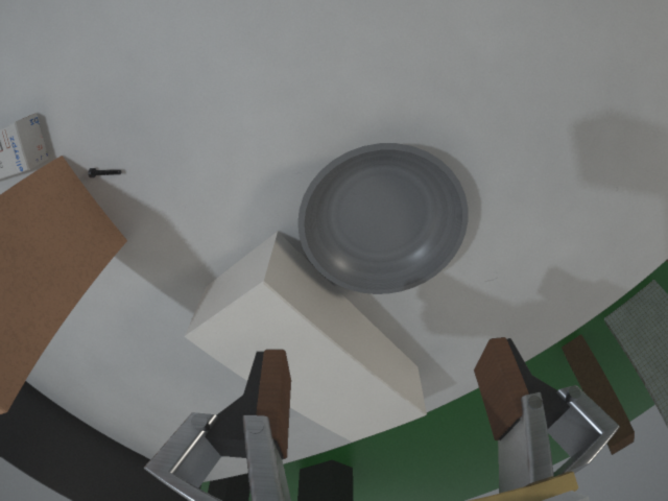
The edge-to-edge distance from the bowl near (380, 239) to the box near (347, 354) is 0.8 cm.
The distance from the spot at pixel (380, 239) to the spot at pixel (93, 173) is 16.4 cm.
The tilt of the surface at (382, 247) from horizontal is 1°.
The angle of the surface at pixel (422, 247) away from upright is 54°.
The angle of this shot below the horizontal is 57°.
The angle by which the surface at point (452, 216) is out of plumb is 39°.
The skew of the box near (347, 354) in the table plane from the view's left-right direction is 51°.
